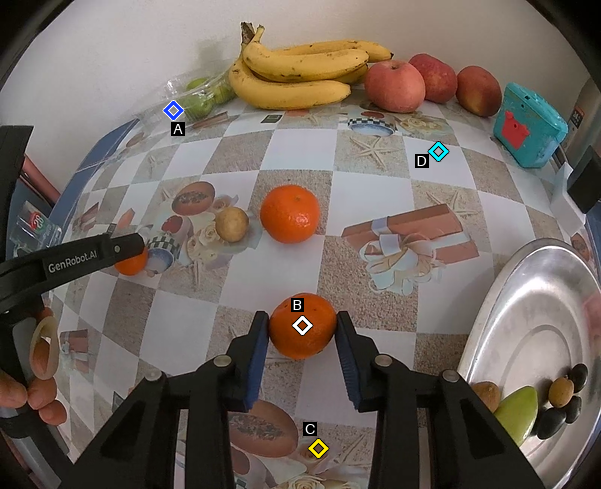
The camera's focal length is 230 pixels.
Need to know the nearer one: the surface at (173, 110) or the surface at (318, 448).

The surface at (318, 448).

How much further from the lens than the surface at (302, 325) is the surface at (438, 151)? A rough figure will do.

7 cm.

